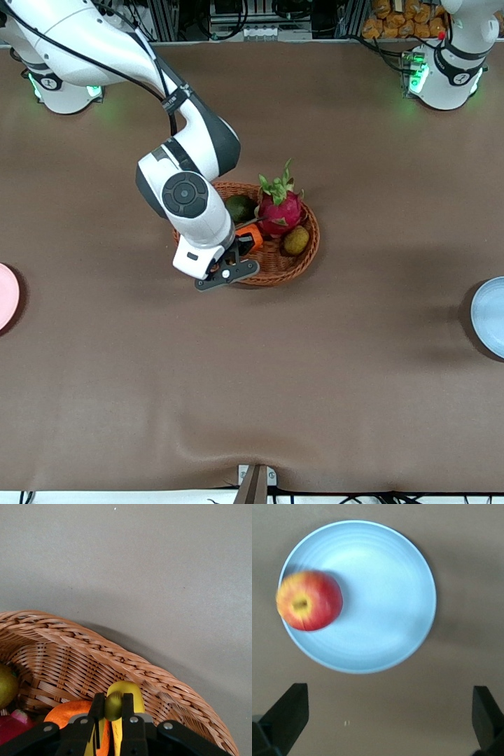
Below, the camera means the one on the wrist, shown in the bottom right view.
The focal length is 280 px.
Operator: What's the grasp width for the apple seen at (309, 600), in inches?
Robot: 3.0 inches.
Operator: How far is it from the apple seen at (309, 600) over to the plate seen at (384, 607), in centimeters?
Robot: 9.9 centimeters.
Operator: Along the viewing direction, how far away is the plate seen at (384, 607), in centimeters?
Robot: 37.5 centimeters.
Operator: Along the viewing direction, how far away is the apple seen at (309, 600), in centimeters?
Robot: 32.2 centimeters.
